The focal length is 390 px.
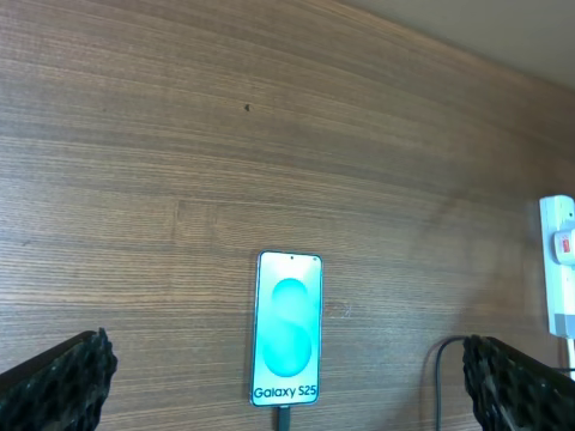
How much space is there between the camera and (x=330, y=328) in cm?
40.5

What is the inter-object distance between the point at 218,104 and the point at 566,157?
579 mm

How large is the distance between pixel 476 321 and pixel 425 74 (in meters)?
0.334

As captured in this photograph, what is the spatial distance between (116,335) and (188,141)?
0.187 m

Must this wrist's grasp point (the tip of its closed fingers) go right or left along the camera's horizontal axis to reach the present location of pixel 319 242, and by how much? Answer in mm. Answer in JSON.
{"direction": "right", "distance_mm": 33}

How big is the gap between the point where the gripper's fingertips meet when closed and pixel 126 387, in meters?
0.285

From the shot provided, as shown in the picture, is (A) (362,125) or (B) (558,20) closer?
(A) (362,125)

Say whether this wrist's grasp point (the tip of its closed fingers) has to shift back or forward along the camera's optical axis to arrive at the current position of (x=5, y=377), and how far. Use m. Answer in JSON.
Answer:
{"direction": "back", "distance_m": 0.026}

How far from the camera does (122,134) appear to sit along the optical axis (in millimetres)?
356

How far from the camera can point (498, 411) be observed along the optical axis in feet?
0.280

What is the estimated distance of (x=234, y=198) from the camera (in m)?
0.388

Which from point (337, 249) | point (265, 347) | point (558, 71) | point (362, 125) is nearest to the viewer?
point (265, 347)

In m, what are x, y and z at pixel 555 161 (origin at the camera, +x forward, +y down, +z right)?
(0.615, -0.088, 0.433)

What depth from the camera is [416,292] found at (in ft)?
1.501

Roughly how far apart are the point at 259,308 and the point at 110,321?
0.425ft

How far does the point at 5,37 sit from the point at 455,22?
0.520m

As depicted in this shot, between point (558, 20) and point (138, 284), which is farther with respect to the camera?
point (558, 20)

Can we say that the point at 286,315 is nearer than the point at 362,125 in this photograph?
Yes

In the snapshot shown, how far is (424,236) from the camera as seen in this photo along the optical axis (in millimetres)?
477

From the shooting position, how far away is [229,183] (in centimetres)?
38.9

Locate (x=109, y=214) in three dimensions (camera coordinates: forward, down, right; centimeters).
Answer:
(34.0, 0.0, -15.5)

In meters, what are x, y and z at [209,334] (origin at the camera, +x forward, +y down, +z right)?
(0.355, 0.109, -0.072)

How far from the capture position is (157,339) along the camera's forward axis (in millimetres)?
337

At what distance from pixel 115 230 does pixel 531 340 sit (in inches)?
21.30

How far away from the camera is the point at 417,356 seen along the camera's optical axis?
0.443 metres

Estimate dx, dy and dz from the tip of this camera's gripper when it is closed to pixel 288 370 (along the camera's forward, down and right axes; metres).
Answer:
(0.275, 0.114, 0.000)

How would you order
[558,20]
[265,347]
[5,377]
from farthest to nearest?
[558,20], [265,347], [5,377]
